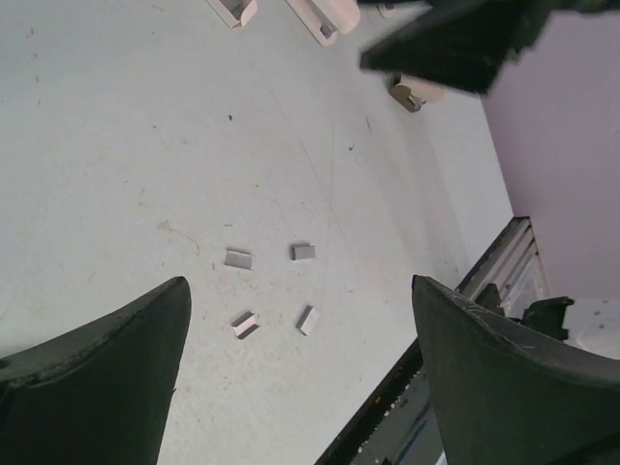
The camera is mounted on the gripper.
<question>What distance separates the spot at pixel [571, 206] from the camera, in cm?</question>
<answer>75.0</answer>
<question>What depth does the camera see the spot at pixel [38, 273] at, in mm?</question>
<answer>258</answer>
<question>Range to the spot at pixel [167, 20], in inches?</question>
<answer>13.0</answer>
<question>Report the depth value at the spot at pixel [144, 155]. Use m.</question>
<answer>0.311</answer>
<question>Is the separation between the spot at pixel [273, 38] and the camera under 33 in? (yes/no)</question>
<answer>yes</answer>
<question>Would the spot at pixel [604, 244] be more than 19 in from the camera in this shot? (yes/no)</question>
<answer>yes</answer>
